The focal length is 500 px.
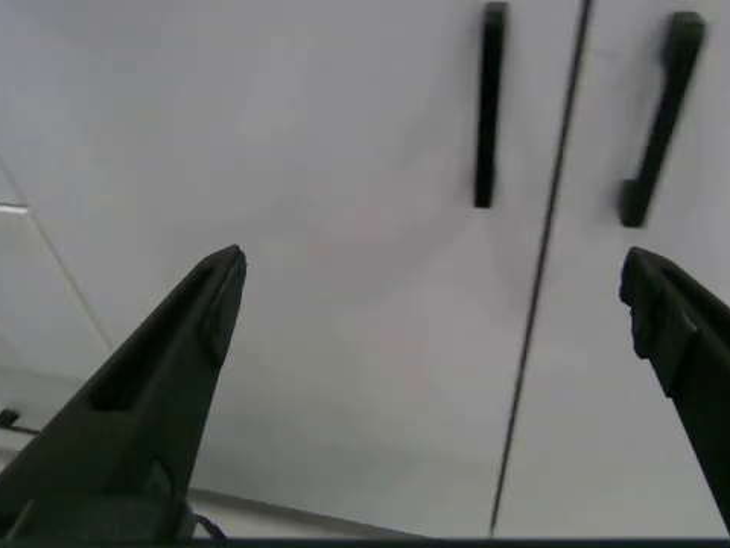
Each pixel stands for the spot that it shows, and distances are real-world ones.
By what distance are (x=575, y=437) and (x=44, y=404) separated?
65.9 cm

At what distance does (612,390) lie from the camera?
35.3 cm

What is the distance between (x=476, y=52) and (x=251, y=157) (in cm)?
14.9

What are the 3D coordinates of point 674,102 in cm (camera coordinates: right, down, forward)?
(13.7, -7.6, 20.7)

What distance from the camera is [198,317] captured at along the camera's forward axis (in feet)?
0.323

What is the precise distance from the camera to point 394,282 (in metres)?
0.343

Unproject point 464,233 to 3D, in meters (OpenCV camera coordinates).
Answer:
(0.062, -0.025, 0.302)

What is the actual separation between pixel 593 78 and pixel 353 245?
0.570ft

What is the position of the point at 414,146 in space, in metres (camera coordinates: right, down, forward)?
(0.028, -0.071, 0.274)

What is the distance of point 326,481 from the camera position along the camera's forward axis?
56.9cm

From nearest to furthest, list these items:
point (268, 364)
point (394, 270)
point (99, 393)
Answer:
point (99, 393) < point (394, 270) < point (268, 364)

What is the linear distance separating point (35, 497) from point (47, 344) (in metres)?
0.584

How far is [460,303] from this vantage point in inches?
13.35

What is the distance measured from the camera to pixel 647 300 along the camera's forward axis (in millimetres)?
107

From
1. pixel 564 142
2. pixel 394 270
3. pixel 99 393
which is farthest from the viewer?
pixel 394 270

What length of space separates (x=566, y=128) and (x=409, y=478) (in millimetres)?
395

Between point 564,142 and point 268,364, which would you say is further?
point 268,364

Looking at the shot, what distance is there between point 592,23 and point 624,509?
43.5 cm

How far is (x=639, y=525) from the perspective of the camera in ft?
1.512

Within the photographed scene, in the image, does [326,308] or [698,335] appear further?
[326,308]

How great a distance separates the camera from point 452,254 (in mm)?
315

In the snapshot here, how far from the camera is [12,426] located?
0.767 metres

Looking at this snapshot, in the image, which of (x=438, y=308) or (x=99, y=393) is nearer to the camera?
(x=99, y=393)
